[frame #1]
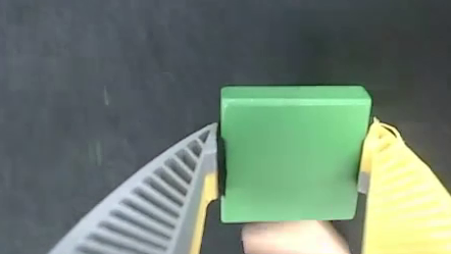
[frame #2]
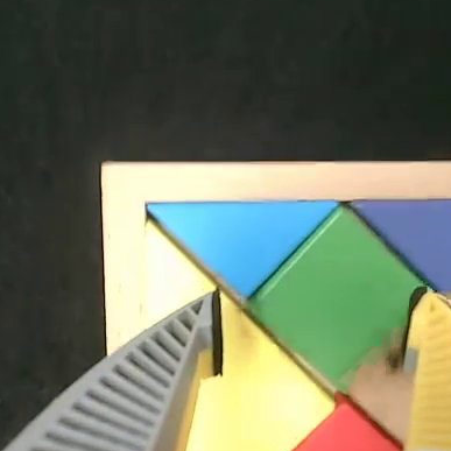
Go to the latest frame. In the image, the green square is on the right.
